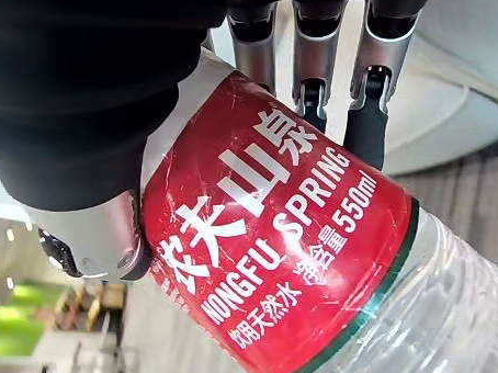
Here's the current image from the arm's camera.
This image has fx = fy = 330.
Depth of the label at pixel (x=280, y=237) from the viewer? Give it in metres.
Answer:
0.08 m, roughly.
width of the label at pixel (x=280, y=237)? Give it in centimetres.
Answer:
Around 7 cm across.
